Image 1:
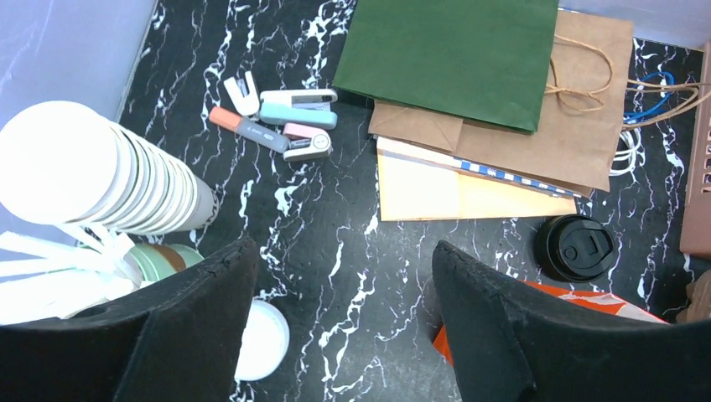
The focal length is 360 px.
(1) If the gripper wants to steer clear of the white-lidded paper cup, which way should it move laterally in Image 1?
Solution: right
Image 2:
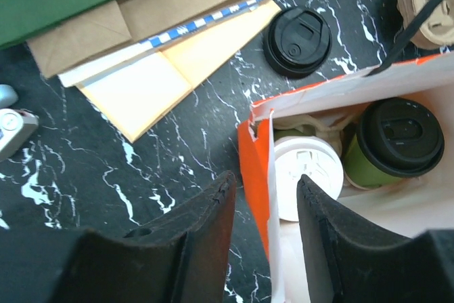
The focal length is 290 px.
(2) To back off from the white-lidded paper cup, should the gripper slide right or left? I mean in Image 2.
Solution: left
